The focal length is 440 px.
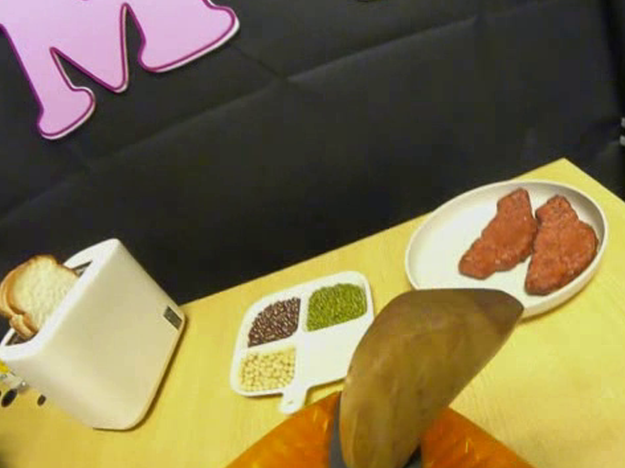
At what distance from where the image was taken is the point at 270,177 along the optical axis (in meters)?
0.62

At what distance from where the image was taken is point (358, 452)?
8.8 cm

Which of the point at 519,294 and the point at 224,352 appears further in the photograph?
the point at 224,352

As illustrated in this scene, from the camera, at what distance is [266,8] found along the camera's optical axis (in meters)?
0.50

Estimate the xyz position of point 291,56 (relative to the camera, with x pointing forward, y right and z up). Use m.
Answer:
(0.536, -0.034, 0.273)

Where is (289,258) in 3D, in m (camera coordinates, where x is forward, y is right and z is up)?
(0.692, -0.038, -0.045)

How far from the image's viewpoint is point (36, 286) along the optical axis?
1.287ft

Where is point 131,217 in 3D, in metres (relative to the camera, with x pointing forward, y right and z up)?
(0.636, -0.289, 0.025)

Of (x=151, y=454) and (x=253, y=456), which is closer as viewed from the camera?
(x=253, y=456)

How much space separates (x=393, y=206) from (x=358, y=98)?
20.2 centimetres

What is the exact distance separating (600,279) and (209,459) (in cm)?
39.5

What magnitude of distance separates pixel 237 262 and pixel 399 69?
1.380 feet

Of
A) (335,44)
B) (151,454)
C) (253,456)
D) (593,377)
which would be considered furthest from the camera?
(335,44)

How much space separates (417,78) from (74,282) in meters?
0.55

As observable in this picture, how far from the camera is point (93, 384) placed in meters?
0.38

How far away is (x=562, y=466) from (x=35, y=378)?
1.581 ft

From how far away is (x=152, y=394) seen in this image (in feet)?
1.45

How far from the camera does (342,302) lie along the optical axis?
17.13 inches

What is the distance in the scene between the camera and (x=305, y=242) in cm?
67.9

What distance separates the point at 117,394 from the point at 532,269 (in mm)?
439

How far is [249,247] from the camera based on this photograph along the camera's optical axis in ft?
2.22

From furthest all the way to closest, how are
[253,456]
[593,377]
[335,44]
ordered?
[335,44] > [593,377] > [253,456]

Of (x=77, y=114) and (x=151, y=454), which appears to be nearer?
(x=151, y=454)
